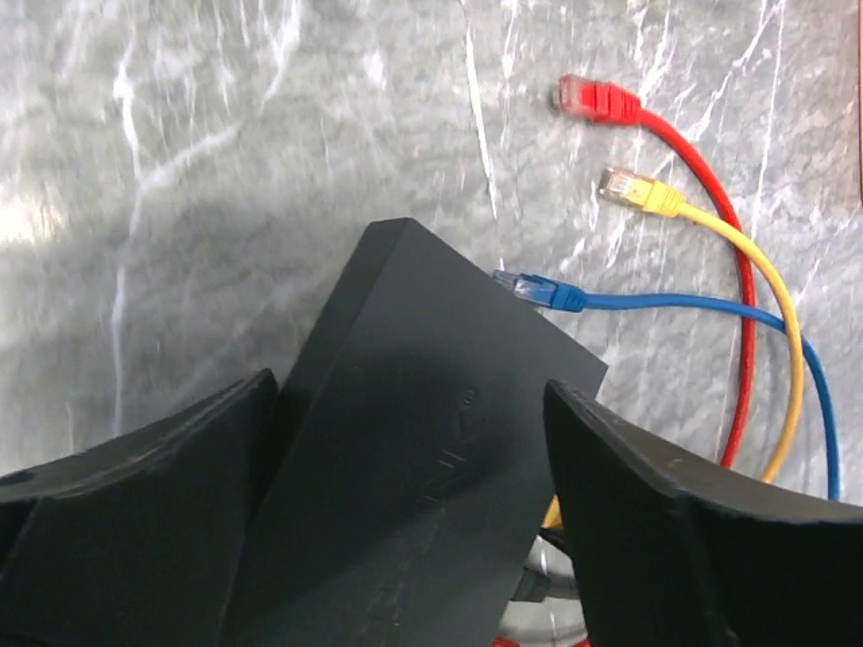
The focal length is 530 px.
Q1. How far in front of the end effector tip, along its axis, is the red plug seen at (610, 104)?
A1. ~11.9cm

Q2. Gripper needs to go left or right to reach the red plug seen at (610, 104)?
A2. Right

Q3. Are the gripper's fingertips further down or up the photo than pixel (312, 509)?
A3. Up

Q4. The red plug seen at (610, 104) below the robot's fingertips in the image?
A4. No

